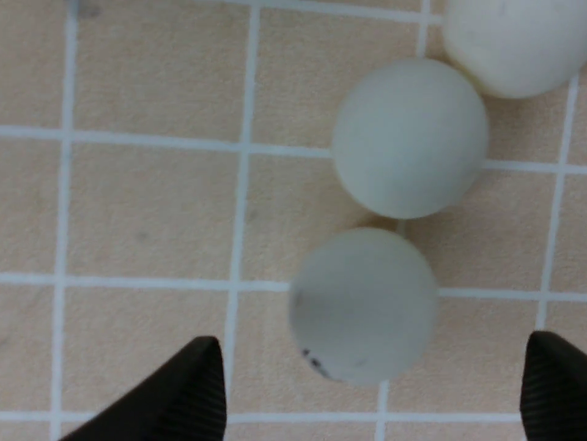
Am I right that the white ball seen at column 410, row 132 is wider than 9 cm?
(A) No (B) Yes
A
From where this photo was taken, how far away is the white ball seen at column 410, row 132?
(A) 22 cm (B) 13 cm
B
